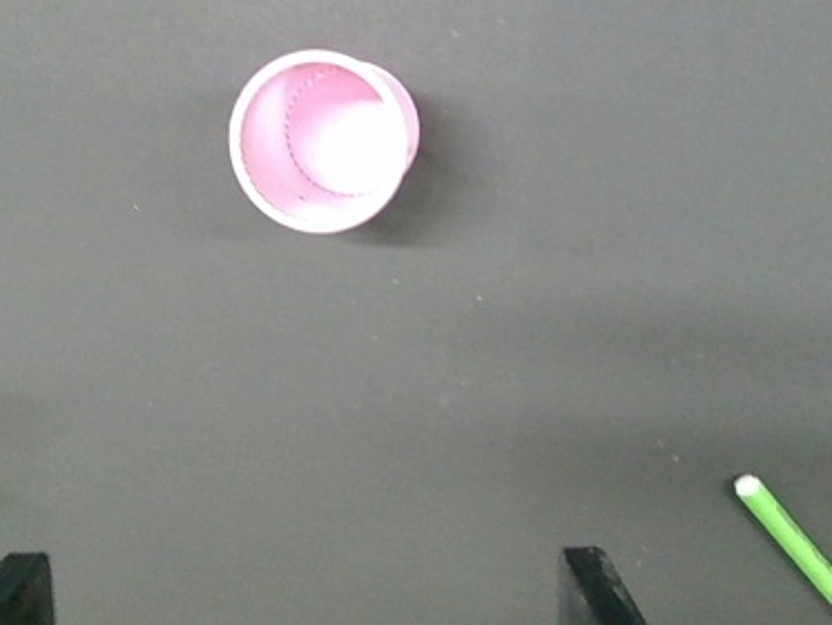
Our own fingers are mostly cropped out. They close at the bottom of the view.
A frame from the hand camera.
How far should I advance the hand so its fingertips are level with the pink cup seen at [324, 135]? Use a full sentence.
Looking down the gripper's axis, the fingertips are behind the pink cup seen at [324, 135] by 14.4 in.
